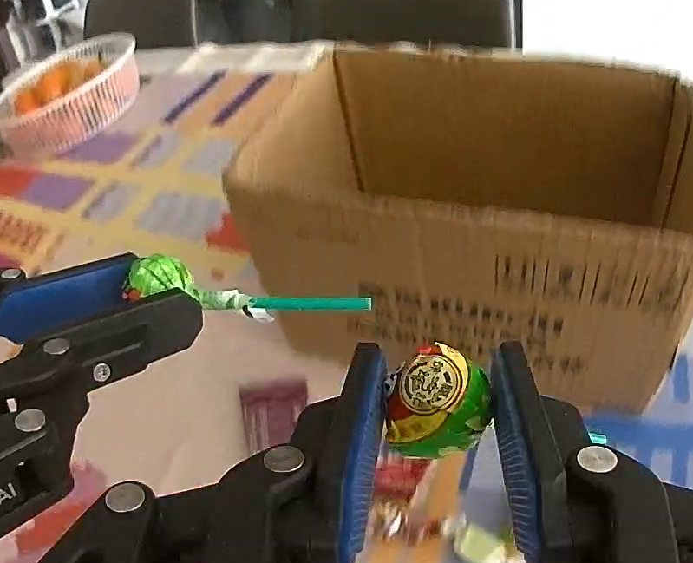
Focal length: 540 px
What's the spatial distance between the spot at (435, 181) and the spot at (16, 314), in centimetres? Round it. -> roughly 31cm
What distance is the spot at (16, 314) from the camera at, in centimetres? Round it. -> The spot at (16, 314) sits about 14cm away.
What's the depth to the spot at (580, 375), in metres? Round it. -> The depth is 0.26m.
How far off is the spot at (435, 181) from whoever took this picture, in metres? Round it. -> About 0.39m from the camera.
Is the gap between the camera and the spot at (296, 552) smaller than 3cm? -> no
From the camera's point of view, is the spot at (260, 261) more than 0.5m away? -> no
